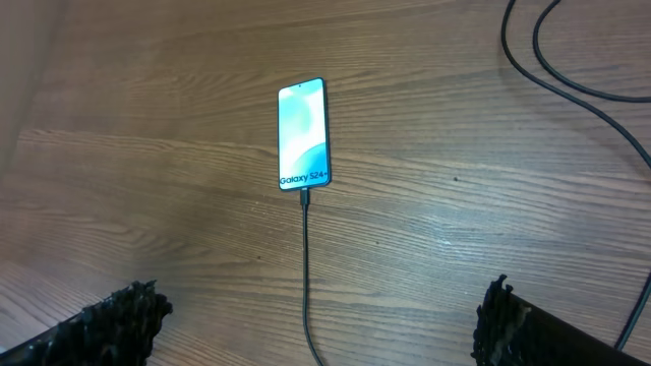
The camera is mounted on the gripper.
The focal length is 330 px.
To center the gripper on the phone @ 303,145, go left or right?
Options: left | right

left

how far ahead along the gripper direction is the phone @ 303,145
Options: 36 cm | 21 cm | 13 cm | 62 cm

36 cm

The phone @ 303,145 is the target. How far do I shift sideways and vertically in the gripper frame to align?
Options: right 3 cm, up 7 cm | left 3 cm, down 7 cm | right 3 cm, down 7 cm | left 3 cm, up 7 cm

left 3 cm, down 7 cm

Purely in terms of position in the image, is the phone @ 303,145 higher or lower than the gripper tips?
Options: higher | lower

higher

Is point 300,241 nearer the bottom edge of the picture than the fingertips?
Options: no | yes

no

